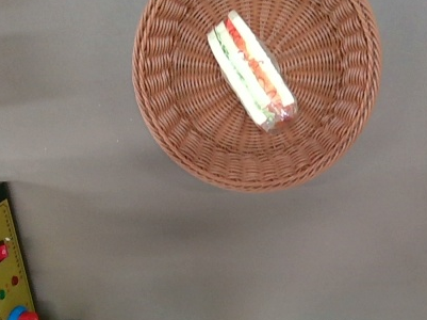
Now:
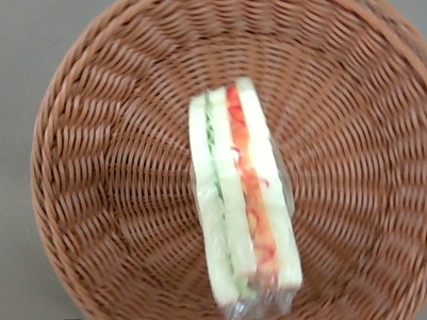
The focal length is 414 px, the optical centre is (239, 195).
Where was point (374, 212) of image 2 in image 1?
[334, 60]
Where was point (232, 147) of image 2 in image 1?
[238, 51]
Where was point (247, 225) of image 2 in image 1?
[259, 85]
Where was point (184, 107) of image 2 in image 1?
[203, 42]
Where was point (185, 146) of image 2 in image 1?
[213, 65]
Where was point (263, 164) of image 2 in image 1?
[257, 53]
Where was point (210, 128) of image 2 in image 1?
[223, 46]
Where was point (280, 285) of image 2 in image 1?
[284, 106]
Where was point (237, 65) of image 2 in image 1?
[224, 5]
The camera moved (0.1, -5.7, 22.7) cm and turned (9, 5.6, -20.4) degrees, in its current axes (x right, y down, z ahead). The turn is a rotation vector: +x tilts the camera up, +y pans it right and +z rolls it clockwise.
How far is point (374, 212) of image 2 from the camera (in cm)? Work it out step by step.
In image 1: (334, 60)
Lens distortion: small
With the camera's turn undone = (334, 60) rotated by (-9, -5.6, 20.4) degrees = (318, 162)
Disparity in x = 318 - 374 = -56 px
Pixels from centre = 318 - 239 = 79 px
Depth = (focal length * move right - pixels from centre * move ahead) / disparity = (414 * 0.1 - 79 * 22.7) / (-56) = (41.4 - 1793.3) / (-56) = -1751.9 / (-56) = 31.3 cm
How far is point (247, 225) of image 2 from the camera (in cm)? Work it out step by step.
In image 1: (259, 85)
Lens distortion: small
With the camera's turn undone = (259, 85) rotated by (-9, -5.6, 20.4) degrees = (244, 158)
Disparity in y = 158 - 225 = -67 px
Pixels from centre = 158 - 195 = -37 px
Depth = (focal length * move down - pixels from centre * move ahead) / disparity = (414 * (-5.7) - (-37) * 22.7) / (-67) = (-2359.8 - (-839.9)) / (-67) = -1519.9 / (-67) = 22.7 cm
